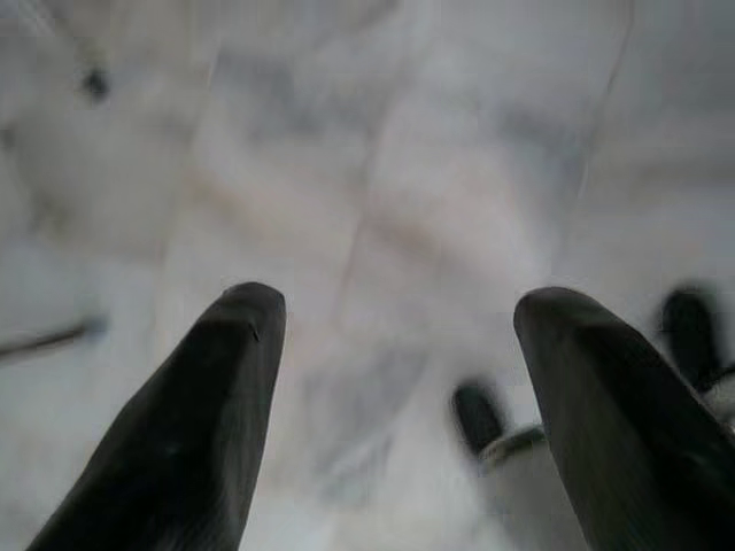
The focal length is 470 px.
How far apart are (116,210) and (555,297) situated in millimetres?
876

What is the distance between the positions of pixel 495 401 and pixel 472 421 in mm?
50

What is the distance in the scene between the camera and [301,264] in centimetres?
64.7

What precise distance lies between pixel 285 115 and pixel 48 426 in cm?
67.2

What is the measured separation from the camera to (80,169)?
0.835 m

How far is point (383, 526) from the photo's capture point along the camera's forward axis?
0.646 m

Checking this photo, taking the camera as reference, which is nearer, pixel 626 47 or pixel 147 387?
pixel 147 387

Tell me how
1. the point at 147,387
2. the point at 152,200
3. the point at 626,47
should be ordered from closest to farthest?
1. the point at 147,387
2. the point at 626,47
3. the point at 152,200

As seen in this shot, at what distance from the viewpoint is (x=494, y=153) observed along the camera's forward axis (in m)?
0.619

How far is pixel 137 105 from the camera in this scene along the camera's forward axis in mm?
803

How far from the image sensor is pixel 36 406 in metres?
0.802

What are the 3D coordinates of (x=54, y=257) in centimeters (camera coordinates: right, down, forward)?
(-57.0, -3.2, 82.7)

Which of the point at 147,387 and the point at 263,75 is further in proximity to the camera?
the point at 263,75

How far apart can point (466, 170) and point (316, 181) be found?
20.7 cm

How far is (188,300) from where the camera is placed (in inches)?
27.80

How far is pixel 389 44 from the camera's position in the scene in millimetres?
636

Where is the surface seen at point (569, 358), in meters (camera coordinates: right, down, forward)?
(0.033, 0.014, 0.077)

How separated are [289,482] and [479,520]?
268 mm

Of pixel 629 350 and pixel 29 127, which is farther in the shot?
pixel 29 127

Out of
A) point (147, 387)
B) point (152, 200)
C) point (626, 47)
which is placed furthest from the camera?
point (152, 200)

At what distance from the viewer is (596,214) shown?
60.6 centimetres

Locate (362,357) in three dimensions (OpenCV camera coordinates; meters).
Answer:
(-0.013, 0.113, 0.638)

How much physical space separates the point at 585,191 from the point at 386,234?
26.7 centimetres
